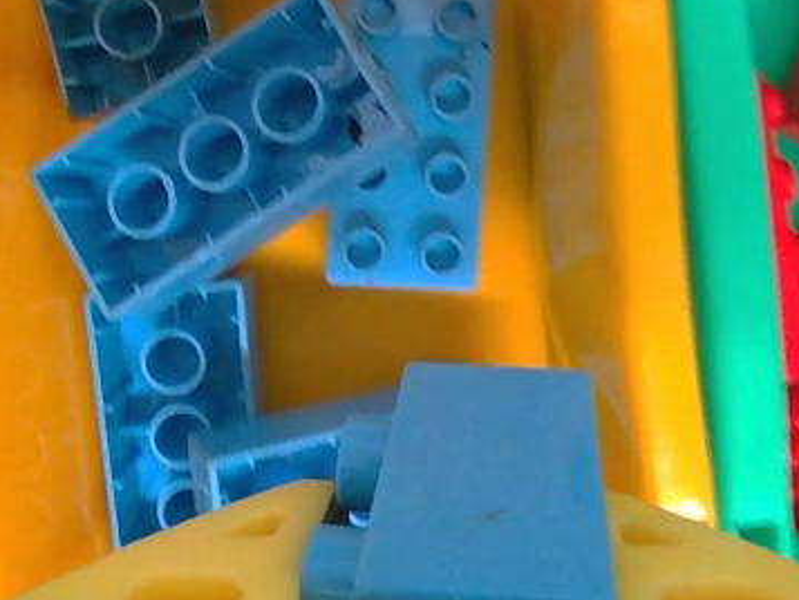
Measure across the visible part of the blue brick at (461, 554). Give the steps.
Real span: about 2.5 cm
Endpoints: (307, 554), (607, 554)
Span in pixels = 607 - 307 = 300 px
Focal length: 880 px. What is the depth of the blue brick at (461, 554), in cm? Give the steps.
Distance = focal length * real span / span in pixels = 880 * 2.5 / 300 = 7.3 cm
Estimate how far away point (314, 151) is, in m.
0.164
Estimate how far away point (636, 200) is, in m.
0.130
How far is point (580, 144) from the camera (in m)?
0.147
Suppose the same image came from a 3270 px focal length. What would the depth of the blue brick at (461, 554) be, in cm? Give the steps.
Distance = focal length * real span / span in pixels = 3270 * 2.5 / 300 = 27.2 cm
